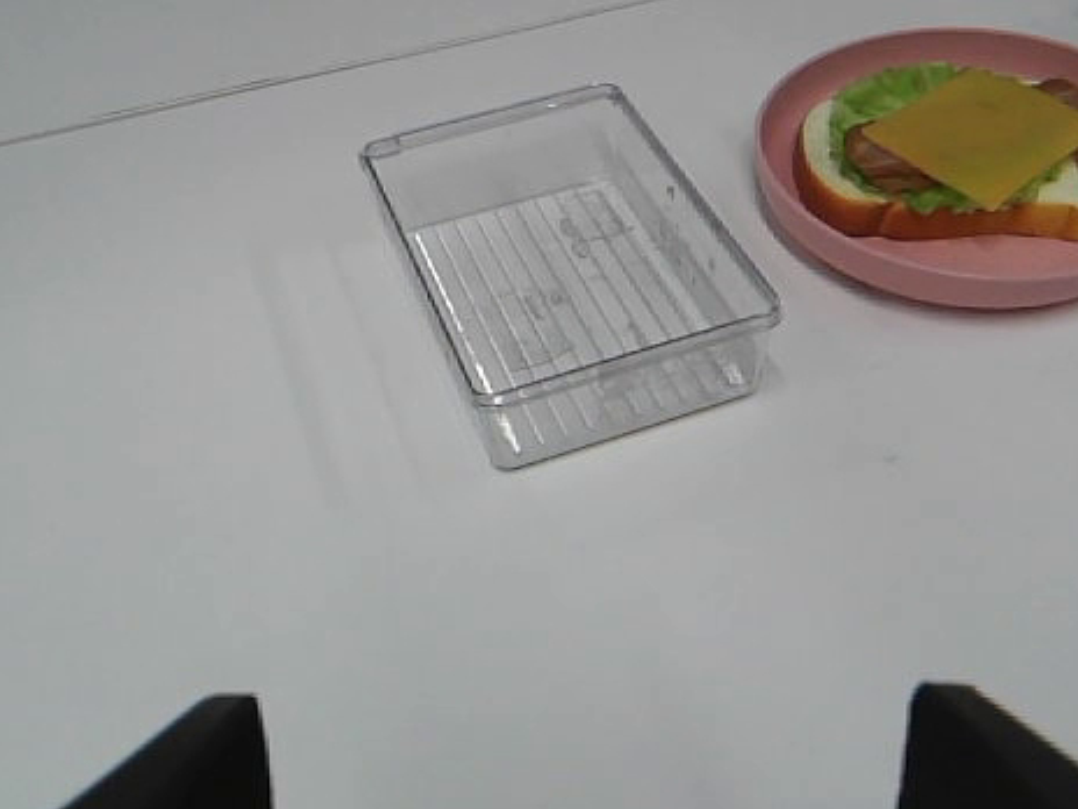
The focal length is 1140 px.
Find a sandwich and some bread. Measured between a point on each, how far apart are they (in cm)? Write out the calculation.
Sandwich: pixel (935, 147), depth ≈ 55.3 cm
Bread: pixel (1062, 210), depth ≈ 54.0 cm
Difference across the image ≈ 6.5 cm
Depth difference = 55.3 - 54.0 = 1.3 cm
Straight-line distance = sqrt(difference across the image^2 + depth difference^2) = sqrt(6.5^2 + 1.3^2) = 6.6 cm
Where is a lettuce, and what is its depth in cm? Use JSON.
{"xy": [888, 89], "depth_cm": 59.5}
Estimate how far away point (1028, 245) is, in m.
0.549
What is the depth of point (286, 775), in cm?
38.8
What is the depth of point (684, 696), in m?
0.402
